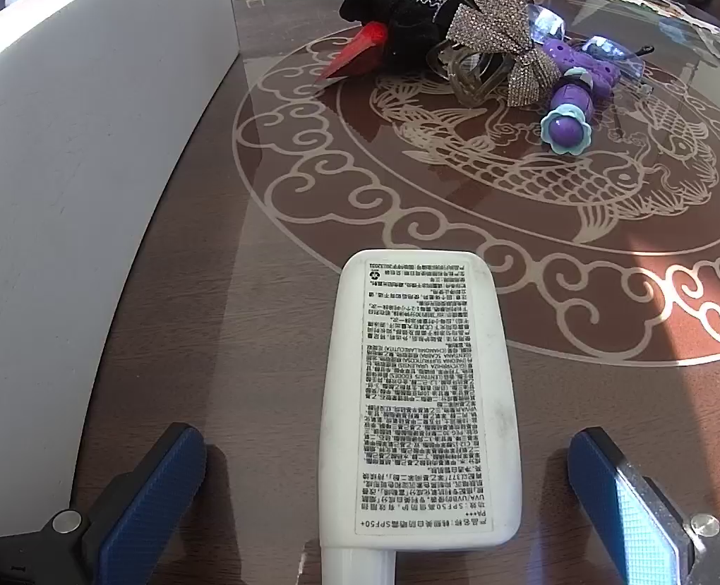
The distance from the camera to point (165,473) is 3.4 in.
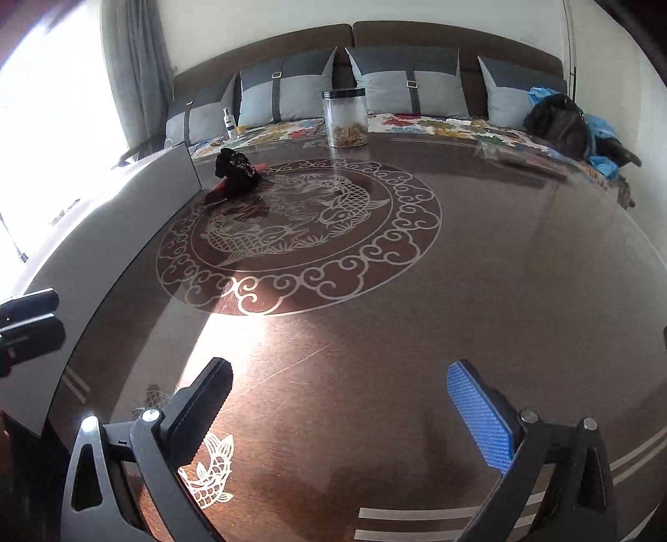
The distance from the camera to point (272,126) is 41.5 in.
